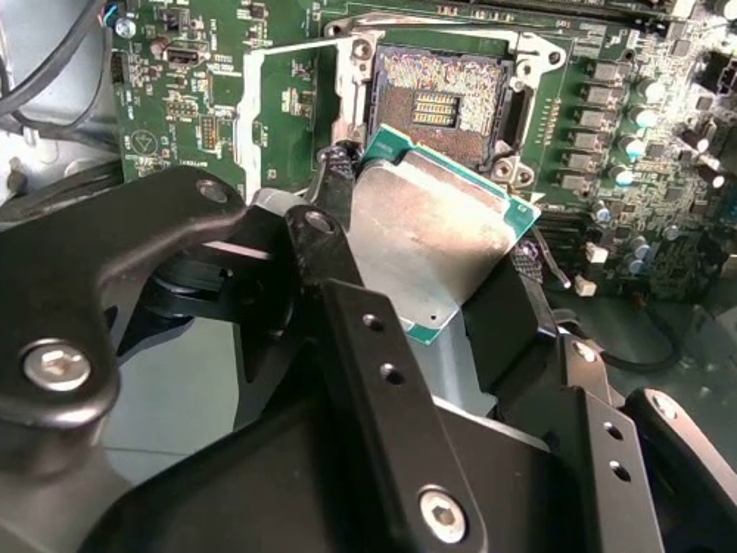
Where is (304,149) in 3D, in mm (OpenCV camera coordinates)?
(-30, -59, 271)

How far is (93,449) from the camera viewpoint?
0.216 feet

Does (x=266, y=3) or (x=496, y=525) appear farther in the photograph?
(x=266, y=3)

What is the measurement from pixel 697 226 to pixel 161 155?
0.266 meters

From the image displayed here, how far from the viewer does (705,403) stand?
0.249m

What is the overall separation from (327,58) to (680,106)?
0.159 meters

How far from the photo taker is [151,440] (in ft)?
0.866

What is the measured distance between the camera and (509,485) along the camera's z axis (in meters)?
0.082

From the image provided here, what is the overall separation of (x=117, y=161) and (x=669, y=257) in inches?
11.27

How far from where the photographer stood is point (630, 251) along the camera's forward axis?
29.7 centimetres

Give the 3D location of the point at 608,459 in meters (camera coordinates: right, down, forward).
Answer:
(0.036, 0.027, 0.087)

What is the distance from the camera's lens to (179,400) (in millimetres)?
274

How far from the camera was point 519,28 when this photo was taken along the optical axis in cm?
23.8

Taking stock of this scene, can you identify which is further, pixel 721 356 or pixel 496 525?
pixel 721 356

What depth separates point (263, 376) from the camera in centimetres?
10.6

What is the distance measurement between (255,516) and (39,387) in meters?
0.026

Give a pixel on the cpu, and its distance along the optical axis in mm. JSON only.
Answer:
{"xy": [435, 229], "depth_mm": 142}

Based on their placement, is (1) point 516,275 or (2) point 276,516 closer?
(2) point 276,516
